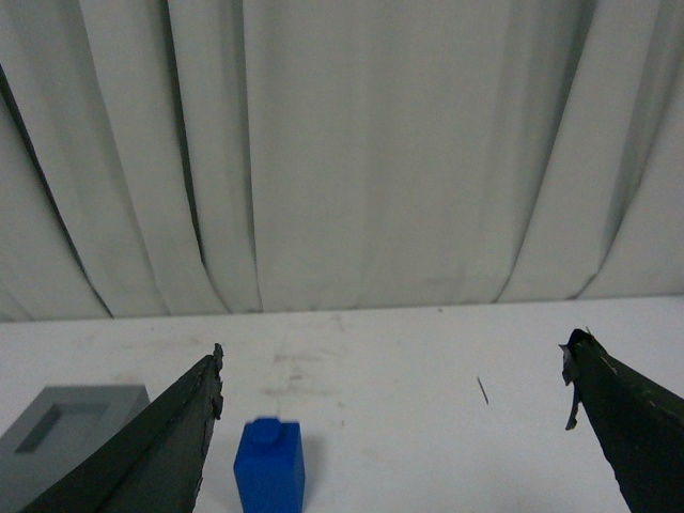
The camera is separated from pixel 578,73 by 42 centimeters.
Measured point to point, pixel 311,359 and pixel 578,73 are 42 centimeters apart.
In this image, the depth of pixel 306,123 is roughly 44 centimeters.
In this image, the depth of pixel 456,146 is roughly 47 centimeters.
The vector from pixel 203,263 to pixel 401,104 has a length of 30 centimeters.
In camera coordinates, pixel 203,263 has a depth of 54 centimeters.
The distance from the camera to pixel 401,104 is 44 centimeters.
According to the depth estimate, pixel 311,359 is 51 centimeters from the camera.
